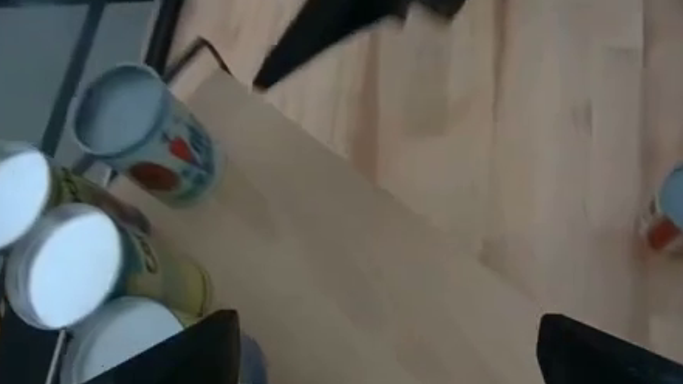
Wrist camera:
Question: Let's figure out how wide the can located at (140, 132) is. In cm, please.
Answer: 5.6 cm

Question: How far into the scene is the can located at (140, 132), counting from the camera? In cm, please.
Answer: 29.0 cm

